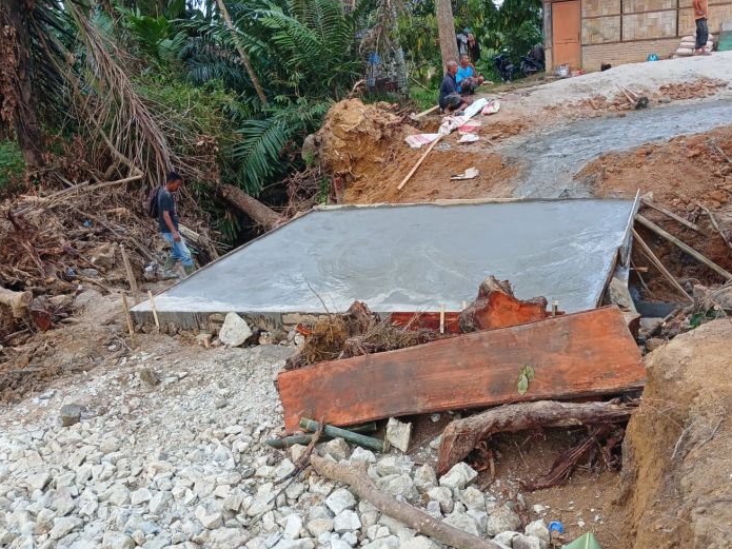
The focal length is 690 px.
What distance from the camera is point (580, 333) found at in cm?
365

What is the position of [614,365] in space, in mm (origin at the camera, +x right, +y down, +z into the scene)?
(1285, 468, 3542)

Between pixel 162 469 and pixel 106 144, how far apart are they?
24.7ft

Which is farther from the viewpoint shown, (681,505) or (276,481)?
(276,481)

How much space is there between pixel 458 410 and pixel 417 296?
157 centimetres

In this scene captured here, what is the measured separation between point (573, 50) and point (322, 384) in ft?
47.3

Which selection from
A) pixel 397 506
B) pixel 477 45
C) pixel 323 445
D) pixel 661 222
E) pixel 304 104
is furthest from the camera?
pixel 477 45

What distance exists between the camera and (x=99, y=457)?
14.1ft

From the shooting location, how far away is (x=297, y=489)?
12.1ft

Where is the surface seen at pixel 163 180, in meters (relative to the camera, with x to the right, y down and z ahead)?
(-3.05, -1.42, 10.40)

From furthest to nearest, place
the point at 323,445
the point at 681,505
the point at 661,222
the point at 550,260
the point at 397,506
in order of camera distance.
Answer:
the point at 661,222, the point at 550,260, the point at 323,445, the point at 397,506, the point at 681,505

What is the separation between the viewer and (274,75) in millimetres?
12671

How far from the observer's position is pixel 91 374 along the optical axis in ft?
18.5

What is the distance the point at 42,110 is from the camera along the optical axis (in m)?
10.3

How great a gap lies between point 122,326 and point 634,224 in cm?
503

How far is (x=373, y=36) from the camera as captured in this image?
12445 mm

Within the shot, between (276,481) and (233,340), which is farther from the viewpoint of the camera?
(233,340)

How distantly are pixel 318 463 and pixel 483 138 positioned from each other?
7.49 m

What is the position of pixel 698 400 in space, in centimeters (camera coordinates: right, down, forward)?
(131, 50, 269)

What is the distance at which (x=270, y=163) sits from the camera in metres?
12.3

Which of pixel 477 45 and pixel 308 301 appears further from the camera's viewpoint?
pixel 477 45

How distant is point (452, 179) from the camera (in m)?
9.48

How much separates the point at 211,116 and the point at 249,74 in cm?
188
